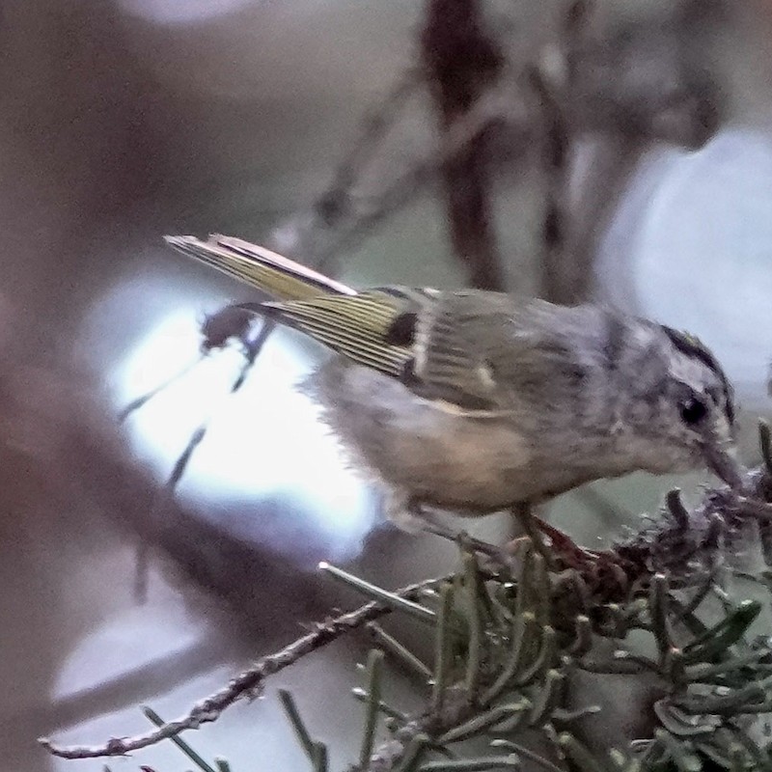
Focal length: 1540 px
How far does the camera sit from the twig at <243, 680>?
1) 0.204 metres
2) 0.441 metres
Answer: 1) 0.204 metres
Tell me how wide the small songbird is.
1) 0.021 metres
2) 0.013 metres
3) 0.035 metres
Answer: 3) 0.035 metres
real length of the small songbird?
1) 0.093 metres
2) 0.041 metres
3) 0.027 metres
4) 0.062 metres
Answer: 1) 0.093 metres
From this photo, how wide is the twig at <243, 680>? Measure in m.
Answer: 0.003 metres
